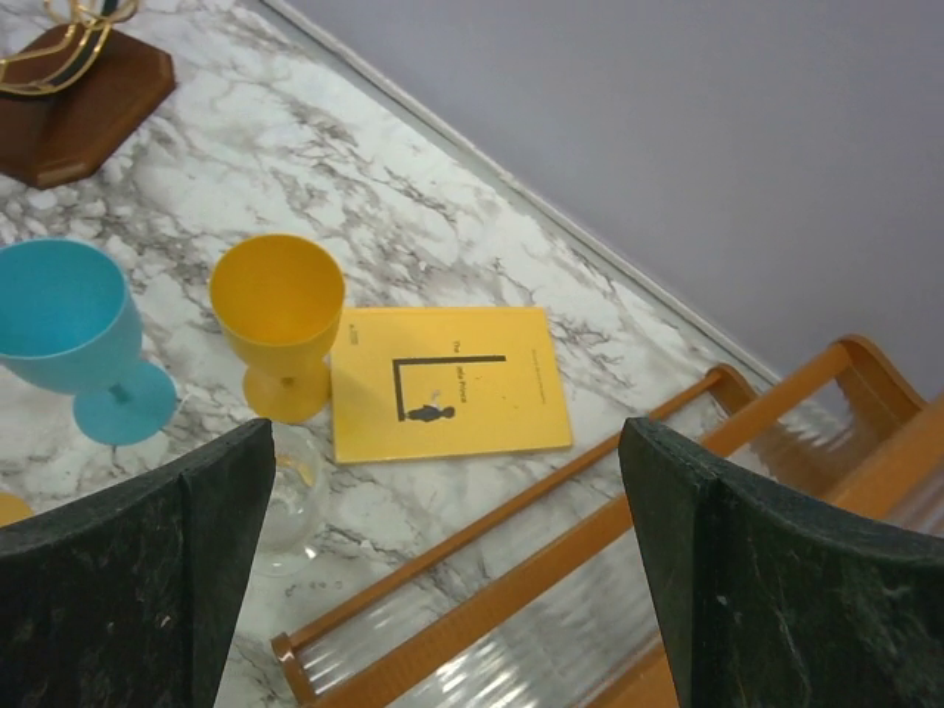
* **end effector lateral offset to the yellow book (cm):** 2.9 to the left
* **the yellow book depth along approach from the jaw tips (cm):** 23.9
